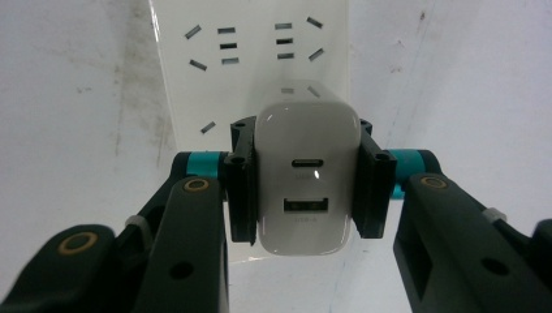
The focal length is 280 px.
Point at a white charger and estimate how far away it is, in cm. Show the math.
Pixel: (306, 176)
Endpoints: (308, 102), (308, 254)
Span in pixels = 254 − 102 = 152 px
Physical span ≈ 4.4 cm
Depth = focal length × physical span / span in pixels = 280 × 4.4 / 152 = 8.1 cm
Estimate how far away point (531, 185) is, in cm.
20.5
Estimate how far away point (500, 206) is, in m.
0.21
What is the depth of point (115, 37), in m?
0.14
